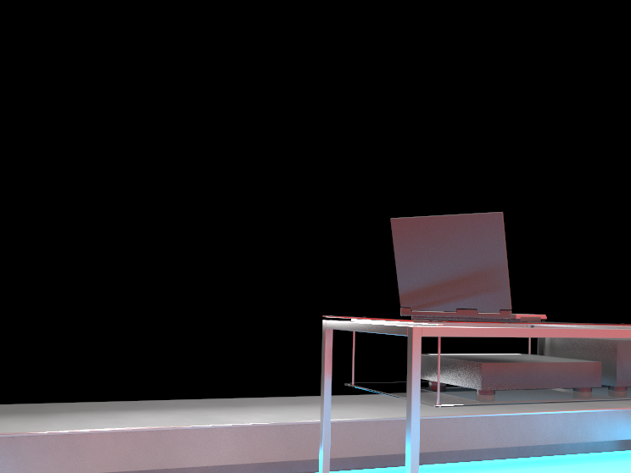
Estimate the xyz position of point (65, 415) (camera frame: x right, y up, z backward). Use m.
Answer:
(-1.01, -0.73, -3.02)

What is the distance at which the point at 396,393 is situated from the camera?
2.08m

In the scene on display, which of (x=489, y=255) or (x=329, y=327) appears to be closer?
(x=489, y=255)

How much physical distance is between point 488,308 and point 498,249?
0.54ft

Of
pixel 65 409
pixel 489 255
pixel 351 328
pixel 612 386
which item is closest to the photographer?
pixel 489 255

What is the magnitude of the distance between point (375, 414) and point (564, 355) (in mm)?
1050

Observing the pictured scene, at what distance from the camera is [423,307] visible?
214cm

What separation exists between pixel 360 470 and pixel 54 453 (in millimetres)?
1319

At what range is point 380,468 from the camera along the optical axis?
3319 millimetres

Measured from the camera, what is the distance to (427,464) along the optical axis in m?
3.43

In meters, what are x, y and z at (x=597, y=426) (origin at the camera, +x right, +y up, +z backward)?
(1.36, -0.92, -3.58)

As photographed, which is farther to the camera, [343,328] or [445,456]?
[445,456]

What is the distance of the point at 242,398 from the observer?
370 cm

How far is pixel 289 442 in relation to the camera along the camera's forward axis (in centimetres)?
296

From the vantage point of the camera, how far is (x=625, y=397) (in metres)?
2.10

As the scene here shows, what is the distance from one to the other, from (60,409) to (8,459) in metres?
0.62

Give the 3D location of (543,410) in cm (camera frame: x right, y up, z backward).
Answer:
(108, -83, -352)

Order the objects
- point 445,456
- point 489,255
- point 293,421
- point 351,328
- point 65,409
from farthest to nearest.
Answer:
point 445,456, point 65,409, point 293,421, point 351,328, point 489,255

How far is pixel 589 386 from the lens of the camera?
222 cm

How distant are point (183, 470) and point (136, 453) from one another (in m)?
0.32

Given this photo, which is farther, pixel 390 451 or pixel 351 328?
pixel 390 451

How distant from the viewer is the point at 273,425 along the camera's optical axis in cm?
294

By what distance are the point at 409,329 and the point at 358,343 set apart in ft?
7.17
